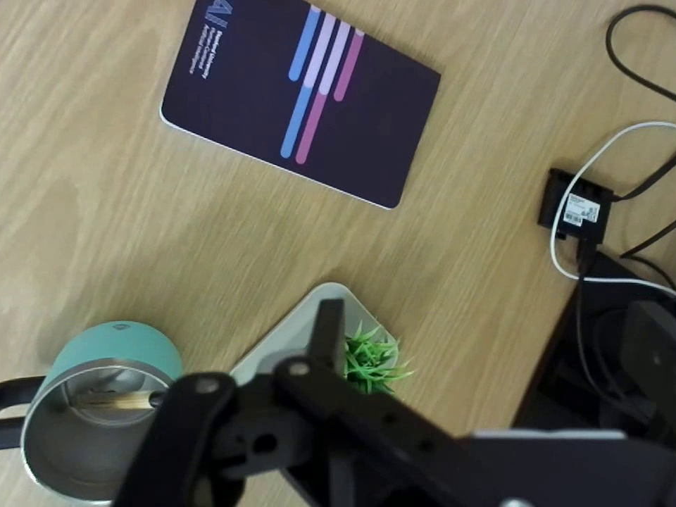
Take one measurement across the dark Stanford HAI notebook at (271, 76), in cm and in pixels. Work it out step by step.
Actual size ≈ 20.2 cm
Edges: (182, 42), (420, 134)
Apparent size = √((420 - 182)² + (134 - 42)²) = 255 px
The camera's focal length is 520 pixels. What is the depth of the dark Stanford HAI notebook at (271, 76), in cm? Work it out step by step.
Distance = focal length · actual size / apparent size = 520 · 20.2 / 255 = 41.2 cm
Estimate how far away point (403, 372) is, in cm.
50.4
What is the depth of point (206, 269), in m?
0.415
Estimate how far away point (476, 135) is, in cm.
49.5
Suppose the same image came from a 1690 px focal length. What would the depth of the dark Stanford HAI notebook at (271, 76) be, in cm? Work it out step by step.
Distance = focal length · actual size / apparent size = 1690 · 20.2 / 255 = 133.9 cm
